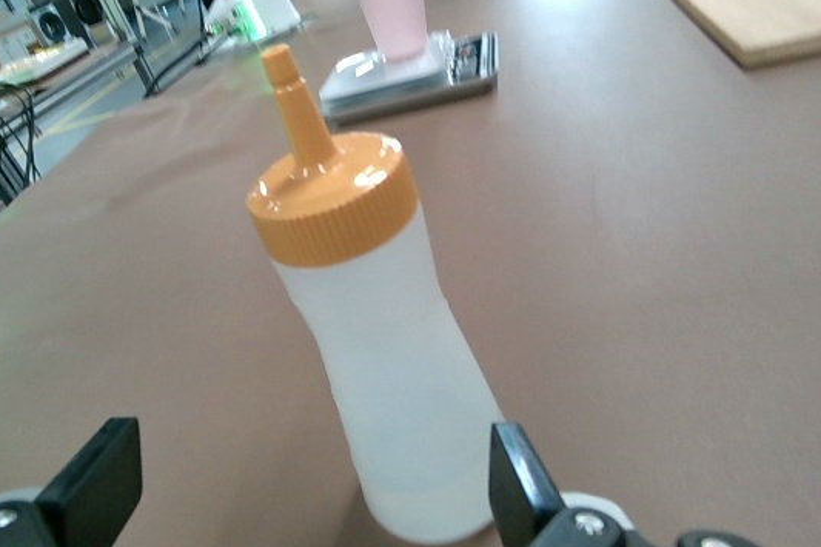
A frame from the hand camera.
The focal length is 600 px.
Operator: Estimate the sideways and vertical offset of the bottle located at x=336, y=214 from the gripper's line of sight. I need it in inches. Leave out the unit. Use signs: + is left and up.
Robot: [-0.2, +2.3]
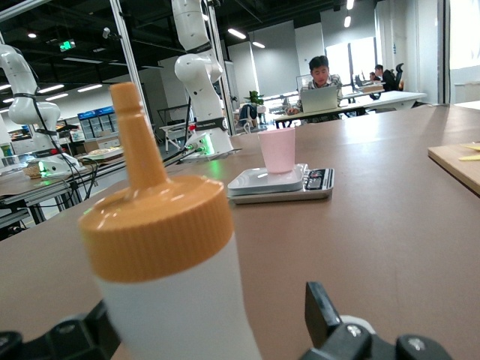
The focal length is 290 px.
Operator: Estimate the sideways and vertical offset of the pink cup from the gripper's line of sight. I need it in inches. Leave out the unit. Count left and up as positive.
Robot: [-3.3, +3.4]
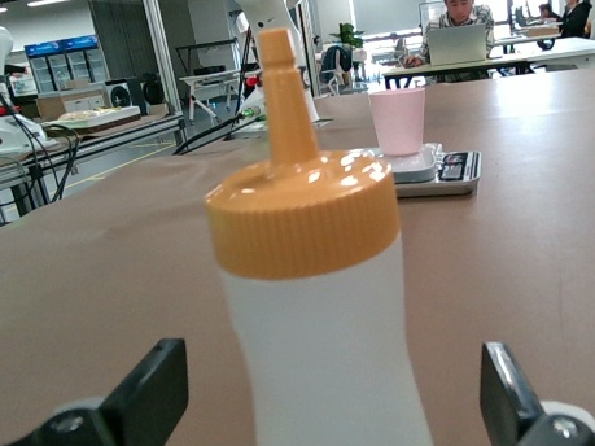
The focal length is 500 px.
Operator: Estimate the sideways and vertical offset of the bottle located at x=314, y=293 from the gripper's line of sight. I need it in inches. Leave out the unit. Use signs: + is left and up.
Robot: [+0.1, +1.3]
